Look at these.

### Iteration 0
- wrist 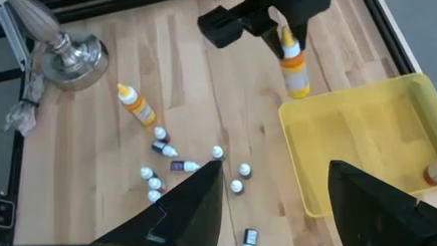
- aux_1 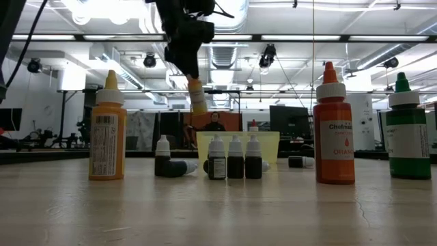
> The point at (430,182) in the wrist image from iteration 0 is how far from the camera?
~48.6 cm.
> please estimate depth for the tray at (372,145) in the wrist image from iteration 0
~53.5 cm.

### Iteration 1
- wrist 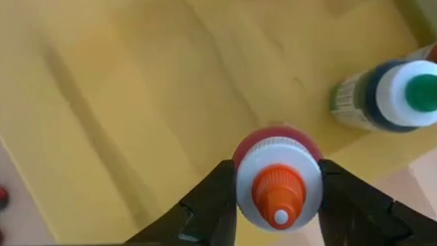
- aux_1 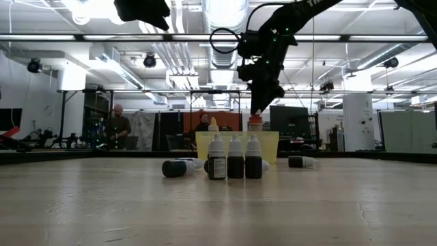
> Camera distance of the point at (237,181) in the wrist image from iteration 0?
~51.1 cm.
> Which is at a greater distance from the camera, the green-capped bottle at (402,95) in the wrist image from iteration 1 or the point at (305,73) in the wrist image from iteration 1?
The point at (305,73) in the wrist image from iteration 1.
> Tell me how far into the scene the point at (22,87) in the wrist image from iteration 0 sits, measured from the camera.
~69.6 cm.
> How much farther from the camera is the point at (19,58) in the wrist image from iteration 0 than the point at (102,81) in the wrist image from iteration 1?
47.7 cm.
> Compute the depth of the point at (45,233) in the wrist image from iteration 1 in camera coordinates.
~24.8 cm.
